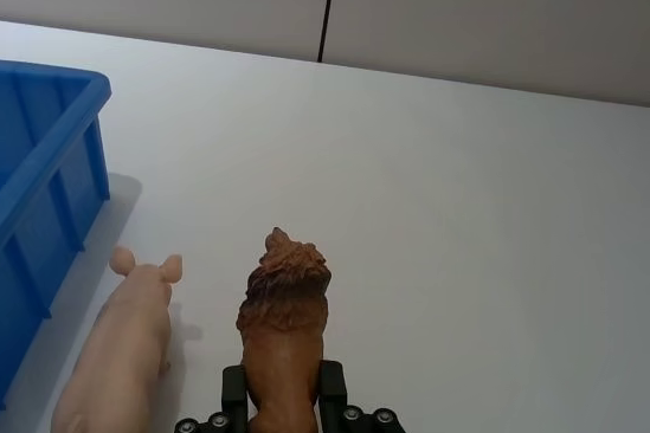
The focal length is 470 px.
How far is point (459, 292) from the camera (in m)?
0.264
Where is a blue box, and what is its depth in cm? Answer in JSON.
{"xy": [0, 230], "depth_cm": 16.6}
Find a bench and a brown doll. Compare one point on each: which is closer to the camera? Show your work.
Bench: at (461, 238), depth ≈ 29.9 cm
Brown doll: at (283, 320), depth ≈ 16.2 cm
Depths: 16.2 < 29.9
Closer to the camera: brown doll
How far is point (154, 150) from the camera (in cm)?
34.0
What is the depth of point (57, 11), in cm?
48.2
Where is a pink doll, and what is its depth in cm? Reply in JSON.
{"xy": [123, 368], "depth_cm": 15.4}
